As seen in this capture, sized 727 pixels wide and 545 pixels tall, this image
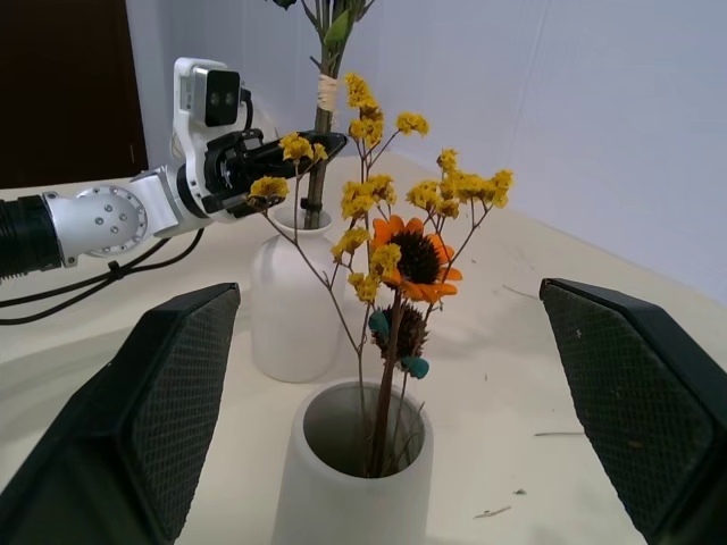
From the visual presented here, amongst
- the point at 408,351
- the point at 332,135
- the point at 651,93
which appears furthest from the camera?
the point at 651,93

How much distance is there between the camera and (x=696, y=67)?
0.52 metres

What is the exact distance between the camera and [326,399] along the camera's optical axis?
0.651 feet

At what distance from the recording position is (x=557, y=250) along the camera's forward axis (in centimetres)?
63.8

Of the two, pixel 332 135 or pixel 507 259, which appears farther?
pixel 507 259

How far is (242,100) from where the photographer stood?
32.8 centimetres

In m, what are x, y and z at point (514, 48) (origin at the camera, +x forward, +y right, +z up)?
(0.681, 0.240, 0.344)

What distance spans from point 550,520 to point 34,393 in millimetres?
368

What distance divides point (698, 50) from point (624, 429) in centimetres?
63.3

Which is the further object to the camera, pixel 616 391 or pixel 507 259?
pixel 507 259

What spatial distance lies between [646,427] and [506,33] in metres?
0.75

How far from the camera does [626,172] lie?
61.0 centimetres

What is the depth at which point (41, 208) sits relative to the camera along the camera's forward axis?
0.29m

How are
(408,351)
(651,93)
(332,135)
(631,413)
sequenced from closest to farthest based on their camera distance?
(631,413)
(408,351)
(332,135)
(651,93)

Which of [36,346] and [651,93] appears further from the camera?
[651,93]

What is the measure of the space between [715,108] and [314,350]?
54.6 centimetres

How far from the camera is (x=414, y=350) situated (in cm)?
18.4

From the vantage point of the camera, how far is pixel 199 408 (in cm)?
7.8

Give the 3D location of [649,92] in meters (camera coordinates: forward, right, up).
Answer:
(0.564, 0.371, 0.229)

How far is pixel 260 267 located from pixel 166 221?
8.3cm

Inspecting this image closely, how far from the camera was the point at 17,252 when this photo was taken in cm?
28.3

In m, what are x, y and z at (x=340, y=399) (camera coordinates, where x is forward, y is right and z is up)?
(0.202, -0.008, -0.057)

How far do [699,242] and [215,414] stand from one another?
67.4 cm
